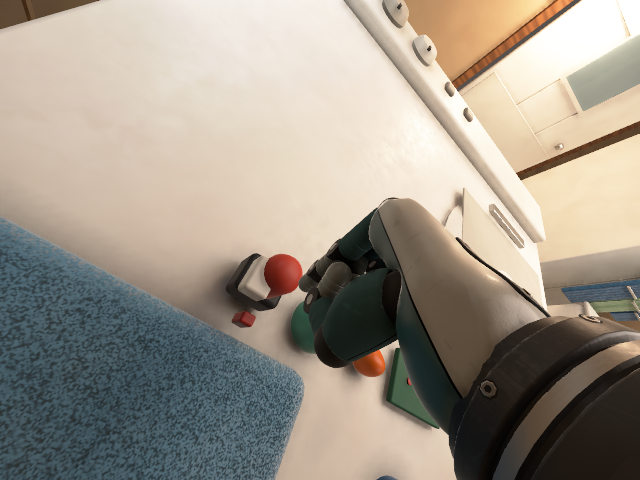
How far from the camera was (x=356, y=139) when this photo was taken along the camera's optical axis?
0.603m

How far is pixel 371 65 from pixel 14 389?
941 mm

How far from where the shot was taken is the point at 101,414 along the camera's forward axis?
19.1 centimetres

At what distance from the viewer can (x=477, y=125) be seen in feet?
3.519

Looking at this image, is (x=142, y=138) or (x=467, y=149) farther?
(x=467, y=149)

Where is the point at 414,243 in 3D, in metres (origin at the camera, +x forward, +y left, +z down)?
(0.099, -0.037, 0.001)

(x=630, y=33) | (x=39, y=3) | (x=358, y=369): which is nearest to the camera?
(x=358, y=369)

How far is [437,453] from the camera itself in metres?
0.460

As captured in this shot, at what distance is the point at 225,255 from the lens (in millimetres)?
341

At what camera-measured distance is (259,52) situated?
1.625 feet

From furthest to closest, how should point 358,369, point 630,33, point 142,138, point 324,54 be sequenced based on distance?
point 630,33 > point 324,54 > point 358,369 > point 142,138

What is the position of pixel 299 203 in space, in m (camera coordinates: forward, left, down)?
(0.443, 0.036, -0.064)

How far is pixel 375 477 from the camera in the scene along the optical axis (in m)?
0.374

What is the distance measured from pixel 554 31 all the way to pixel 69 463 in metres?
3.024

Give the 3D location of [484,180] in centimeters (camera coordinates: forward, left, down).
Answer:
(107.1, -70.0, -25.3)

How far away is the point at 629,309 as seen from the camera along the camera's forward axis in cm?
178.5

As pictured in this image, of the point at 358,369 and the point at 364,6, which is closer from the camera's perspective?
the point at 358,369

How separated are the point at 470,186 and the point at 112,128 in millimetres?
1050

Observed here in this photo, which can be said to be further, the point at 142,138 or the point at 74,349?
the point at 142,138

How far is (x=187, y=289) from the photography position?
0.303 meters

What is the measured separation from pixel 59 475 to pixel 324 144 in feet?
1.776

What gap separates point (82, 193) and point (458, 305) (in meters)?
0.363

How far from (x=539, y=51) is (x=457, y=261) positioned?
2882mm
